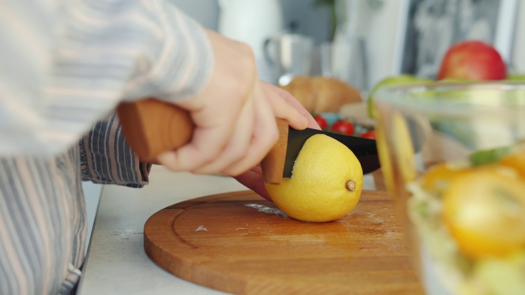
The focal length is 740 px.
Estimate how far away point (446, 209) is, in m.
0.34
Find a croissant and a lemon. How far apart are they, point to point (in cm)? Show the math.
Croissant: at (322, 93), depth ~ 109.7 cm
Lemon: at (320, 181), depth ~ 51.8 cm
Difference across the image ~ 11.6 cm
Depth difference = 109.7 - 51.8 = 57.9 cm
Straight-line distance = sqrt(difference across the image**2 + depth difference**2) = sqrt(11.6**2 + 57.9**2) = 59.1 cm
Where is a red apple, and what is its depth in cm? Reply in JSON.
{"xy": [472, 62], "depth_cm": 85.9}
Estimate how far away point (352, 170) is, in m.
0.53
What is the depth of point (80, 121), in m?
0.37
